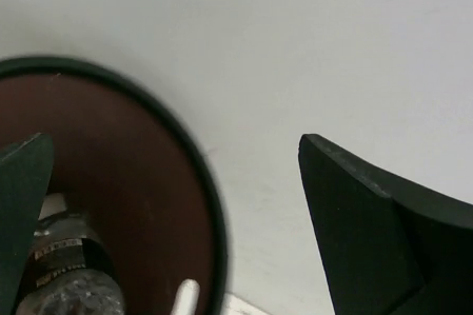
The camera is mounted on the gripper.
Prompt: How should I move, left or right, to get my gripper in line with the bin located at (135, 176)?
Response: Left.

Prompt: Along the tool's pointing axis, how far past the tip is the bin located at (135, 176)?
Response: 6.5 centimetres more.

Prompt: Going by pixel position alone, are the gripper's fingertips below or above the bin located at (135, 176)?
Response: In the image, the gripper's fingertips are above the bin located at (135, 176).

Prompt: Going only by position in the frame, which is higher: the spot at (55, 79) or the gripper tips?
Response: The spot at (55, 79) is higher in the frame.

